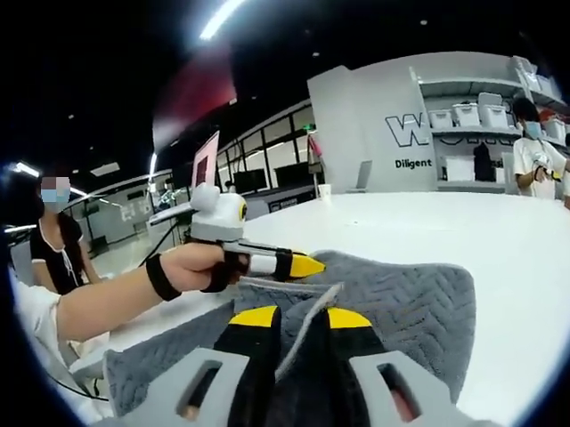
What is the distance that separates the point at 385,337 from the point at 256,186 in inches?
125.44

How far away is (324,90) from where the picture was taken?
7.754 feet

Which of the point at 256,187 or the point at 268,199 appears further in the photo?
the point at 256,187

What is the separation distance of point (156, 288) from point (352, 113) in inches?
110.79

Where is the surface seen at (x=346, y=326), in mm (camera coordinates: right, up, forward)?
(26, -53, 82)

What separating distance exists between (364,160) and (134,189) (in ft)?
22.030

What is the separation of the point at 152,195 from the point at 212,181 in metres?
6.327

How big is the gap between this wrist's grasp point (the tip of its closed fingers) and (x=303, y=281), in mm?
108

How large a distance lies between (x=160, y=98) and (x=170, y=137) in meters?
0.276

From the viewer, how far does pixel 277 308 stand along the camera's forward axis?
0.105 meters

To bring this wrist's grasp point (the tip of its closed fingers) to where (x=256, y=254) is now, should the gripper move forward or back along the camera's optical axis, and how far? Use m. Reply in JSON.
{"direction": "forward", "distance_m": 0.090}

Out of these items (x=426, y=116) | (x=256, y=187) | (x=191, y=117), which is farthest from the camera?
(x=256, y=187)

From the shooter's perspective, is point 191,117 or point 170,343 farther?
point 191,117

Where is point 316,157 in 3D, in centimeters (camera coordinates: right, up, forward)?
(30.8, 94.1, 263.5)

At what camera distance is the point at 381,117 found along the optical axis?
2152mm

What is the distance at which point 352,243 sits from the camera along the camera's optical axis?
36.8cm

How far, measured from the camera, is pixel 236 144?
201.09 inches

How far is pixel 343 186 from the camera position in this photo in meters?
2.701

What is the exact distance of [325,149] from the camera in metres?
2.703

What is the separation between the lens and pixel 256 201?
7.848 feet

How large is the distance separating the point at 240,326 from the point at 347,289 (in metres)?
0.143

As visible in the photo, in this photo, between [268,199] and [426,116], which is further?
[268,199]

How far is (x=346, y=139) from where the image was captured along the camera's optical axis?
2443 millimetres

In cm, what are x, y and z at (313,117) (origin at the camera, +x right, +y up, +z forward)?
(35.5, 212.5, 340.6)

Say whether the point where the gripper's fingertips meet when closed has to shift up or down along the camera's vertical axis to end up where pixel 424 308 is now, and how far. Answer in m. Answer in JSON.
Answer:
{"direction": "down", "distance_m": 0.020}

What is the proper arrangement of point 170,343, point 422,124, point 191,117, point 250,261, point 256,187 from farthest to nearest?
point 256,187 → point 422,124 → point 191,117 → point 250,261 → point 170,343

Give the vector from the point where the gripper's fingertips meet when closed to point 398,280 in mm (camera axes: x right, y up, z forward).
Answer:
(101, -9, 50)
